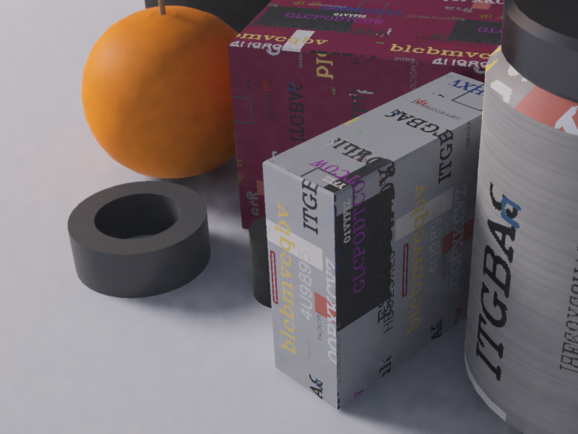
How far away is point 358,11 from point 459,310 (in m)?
0.120

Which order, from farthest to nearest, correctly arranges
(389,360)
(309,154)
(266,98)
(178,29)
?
(178,29) → (266,98) → (389,360) → (309,154)

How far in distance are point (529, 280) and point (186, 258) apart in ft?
0.455

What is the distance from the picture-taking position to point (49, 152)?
438mm

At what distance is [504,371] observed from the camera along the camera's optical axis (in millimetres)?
264

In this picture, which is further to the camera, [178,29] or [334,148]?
[178,29]

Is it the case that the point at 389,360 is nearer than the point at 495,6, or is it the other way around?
the point at 389,360

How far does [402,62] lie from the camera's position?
0.316 m

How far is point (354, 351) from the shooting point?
0.280 metres

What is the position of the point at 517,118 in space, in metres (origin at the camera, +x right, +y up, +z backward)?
(0.055, 0.024, -0.227)

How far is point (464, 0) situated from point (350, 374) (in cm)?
15.9

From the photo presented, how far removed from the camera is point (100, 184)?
410 millimetres

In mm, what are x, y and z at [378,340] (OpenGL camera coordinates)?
(27, -37, -287)

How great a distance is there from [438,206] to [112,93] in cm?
15.2

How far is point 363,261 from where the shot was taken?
26.6 centimetres

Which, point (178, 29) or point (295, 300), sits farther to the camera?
point (178, 29)

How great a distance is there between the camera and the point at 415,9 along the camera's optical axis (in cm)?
35.5

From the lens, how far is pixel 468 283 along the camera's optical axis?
12.32 inches

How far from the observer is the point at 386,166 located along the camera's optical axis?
258 millimetres

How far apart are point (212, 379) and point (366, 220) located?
80mm

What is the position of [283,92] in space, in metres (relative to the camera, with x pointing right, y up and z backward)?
(-0.002, 0.044, -0.336)

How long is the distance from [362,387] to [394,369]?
0.015m

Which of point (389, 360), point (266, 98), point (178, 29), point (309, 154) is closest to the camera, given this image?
point (309, 154)
